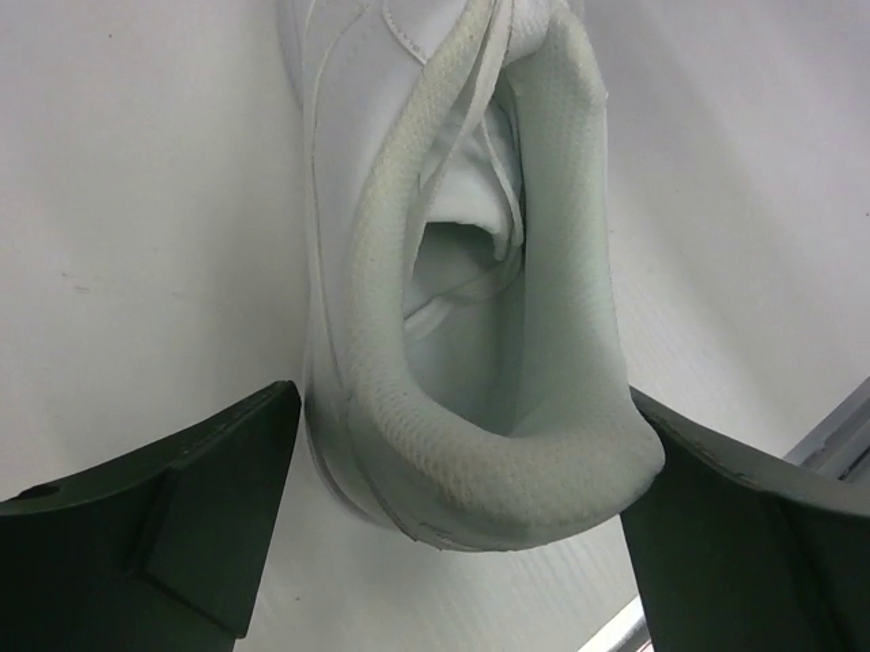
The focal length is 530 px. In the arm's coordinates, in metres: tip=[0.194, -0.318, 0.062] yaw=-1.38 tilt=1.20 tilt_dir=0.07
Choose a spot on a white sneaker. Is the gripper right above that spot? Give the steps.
White sneaker: at (457, 462)
Spot straight below the gripper: (405, 418)
Error right in the picture: about -0.015 m (as if seen from straight overhead; perspective puts the point's pixel right of the landing spot)
Error up in the picture: about -0.021 m
Picture right, in the arm's axes = (cos(yaw), sin(yaw)) = (cos(-1.38), sin(-1.38)) = (0.190, -0.982)
Picture up, in the arm's axes = (-sin(yaw), cos(yaw)) = (0.982, 0.190)
Move = error right * picture right + error up * picture up = -0.015 * (0.190, -0.982) + (-0.021) * (0.982, 0.190) = (-0.023, 0.011) m
New position = tip + move = (0.194, -0.318) + (-0.023, 0.011) = (0.171, -0.307) m
Length of the move = sqrt((-0.023)^2 + 0.011^2) = 0.025 m
Lined up (within 0.02 m)? 0.025 >= 0.02, so no
